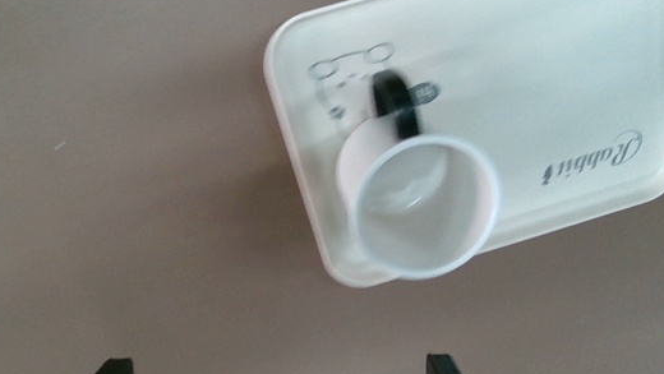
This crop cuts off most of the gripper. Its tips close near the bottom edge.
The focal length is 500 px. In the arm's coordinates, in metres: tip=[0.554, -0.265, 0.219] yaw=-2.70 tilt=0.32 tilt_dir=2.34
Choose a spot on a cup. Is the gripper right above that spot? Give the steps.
Cup: pixel (419, 193)
Spot straight below the gripper: (267, 153)
Error right in the picture: about 0.118 m
Error up in the picture: about -0.040 m
Picture right, in the arm's axes = (cos(yaw), sin(yaw)) = (cos(-2.70), sin(-2.70)) = (-0.904, -0.427)
Picture up, in the arm's axes = (-sin(yaw), cos(yaw)) = (0.427, -0.904)
Move = error right * picture right + error up * picture up = 0.118 * (-0.904, -0.427) + (-0.040) * (0.427, -0.904) = (-0.124, -0.014) m
Target = tip + move = (0.554, -0.265) + (-0.124, -0.014) = (0.430, -0.279) m
Distance to move = sqrt((-0.124)^2 + (-0.014)^2) = 0.125 m
Lined up (within 0.02 m)? 0.125 >= 0.02, so no
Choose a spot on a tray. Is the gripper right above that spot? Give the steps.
Tray: pixel (544, 54)
Spot straight below the gripper: (267, 153)
Error right in the picture: about 0.208 m
Error up in the picture: about 0.065 m
Picture right, in the arm's axes = (cos(yaw), sin(yaw)) = (cos(-2.70), sin(-2.70)) = (-0.904, -0.427)
Picture up, in the arm's axes = (-sin(yaw), cos(yaw)) = (0.427, -0.904)
Move = error right * picture right + error up * picture up = 0.208 * (-0.904, -0.427) + 0.065 * (0.427, -0.904) = (-0.160, -0.148) m
Target = tip + move = (0.554, -0.265) + (-0.160, -0.148) = (0.394, -0.413) m
Distance to move = sqrt((-0.160)^2 + (-0.148)^2) = 0.218 m
Lined up (within 0.02 m)? 0.218 >= 0.02, so no
